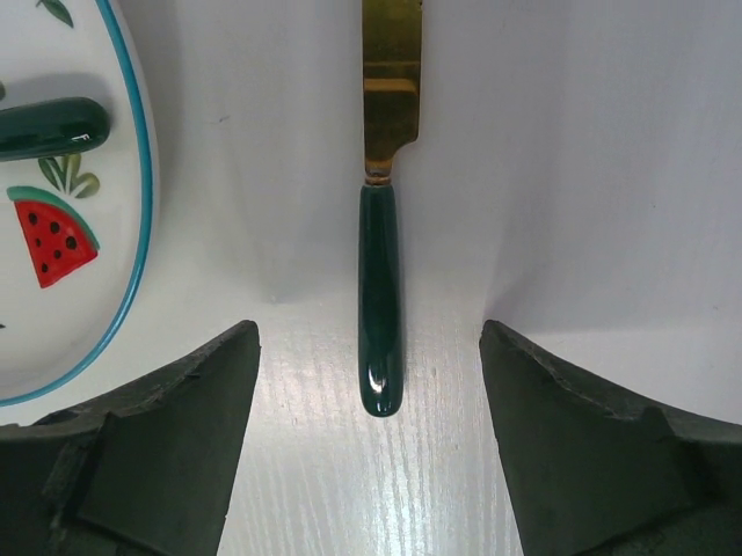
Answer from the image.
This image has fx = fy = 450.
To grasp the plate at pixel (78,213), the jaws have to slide left.
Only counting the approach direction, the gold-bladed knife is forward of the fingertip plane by 49 millimeters.
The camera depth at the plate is 151 millimeters.
